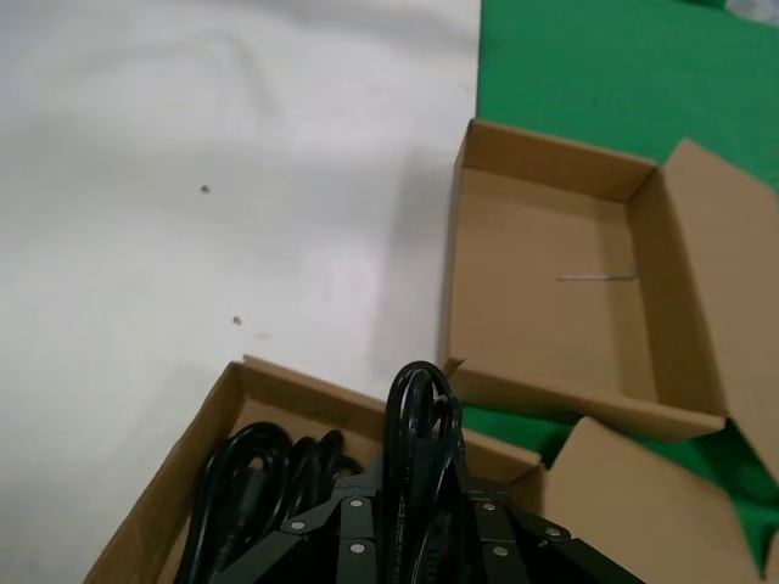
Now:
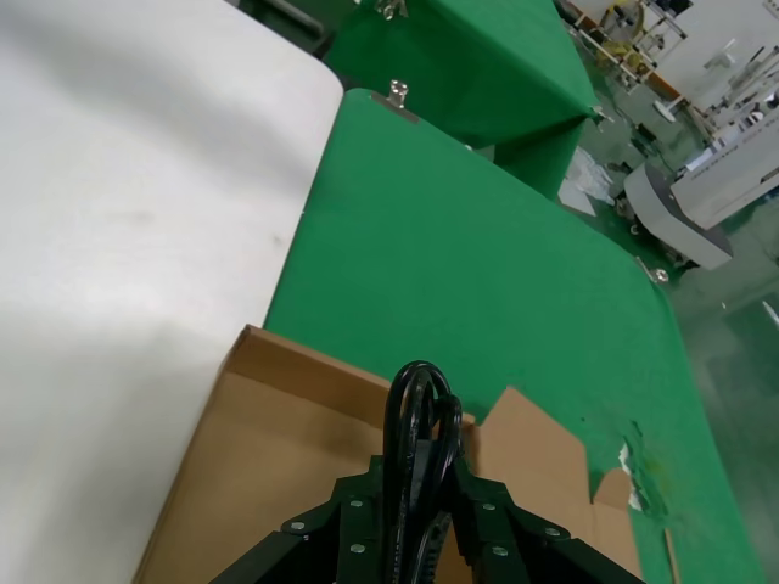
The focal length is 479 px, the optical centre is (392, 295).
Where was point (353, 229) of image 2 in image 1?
[521, 69]
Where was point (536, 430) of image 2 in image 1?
[718, 174]
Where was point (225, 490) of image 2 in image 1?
[482, 228]
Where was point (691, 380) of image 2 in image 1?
out of view
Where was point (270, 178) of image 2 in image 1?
[448, 47]
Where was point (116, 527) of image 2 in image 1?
[426, 245]
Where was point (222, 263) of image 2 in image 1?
[435, 106]
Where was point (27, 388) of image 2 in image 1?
[353, 184]
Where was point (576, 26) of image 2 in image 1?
out of view
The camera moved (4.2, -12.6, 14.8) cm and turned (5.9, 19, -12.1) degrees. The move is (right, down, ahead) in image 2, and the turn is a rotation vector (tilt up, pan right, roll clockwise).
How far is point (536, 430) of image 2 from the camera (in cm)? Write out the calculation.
Same point in image 1: (718, 174)
Lens distortion: small
Corrected for the turn = (718, 174) rotated by (-5.9, -19, 12.1) degrees = (530, 283)
Parallax in y = 283 − 430 = -147 px
Pixels from centre = 283 − 295 = -12 px
Depth = (focal length × move down − pixels from centre × move ahead) / parallax = (479 × (-12.6) − (-12) × 14.8) / (-147) = (-6035.4 − (-177.6)) / (-147) = -5857.8 / (-147) = 39.8 cm
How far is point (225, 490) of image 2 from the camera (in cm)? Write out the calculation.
Same point in image 1: (482, 228)
Lens distortion: small
Corrected for the turn = (482, 228) rotated by (-5.9, -19, 12.1) degrees = (329, 282)
Parallax in y = 282 − 490 = -208 px
Pixels from centre = 282 − 295 = -13 px
Depth = (focal length × move down − pixels from centre × move ahead) / parallax = (479 × (-12.6) − (-13) × 14.8) / (-208) = (-6035.4 − (-192.4)) / (-208) = -5843 / (-208) = 28.1 cm
